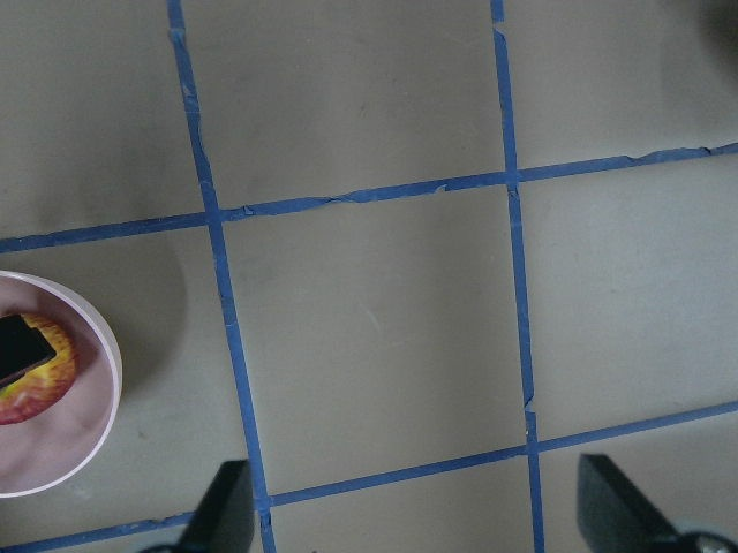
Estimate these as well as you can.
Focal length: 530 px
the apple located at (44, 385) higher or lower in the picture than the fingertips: Higher.
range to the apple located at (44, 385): 35.0 cm.
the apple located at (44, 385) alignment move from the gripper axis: Left by 22.8 cm, down by 3.1 cm.
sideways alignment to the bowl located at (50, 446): Left by 25.2 cm.
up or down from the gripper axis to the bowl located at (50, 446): Down.
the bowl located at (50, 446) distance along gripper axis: 22.8 cm.
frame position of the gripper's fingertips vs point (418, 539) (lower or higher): Higher.
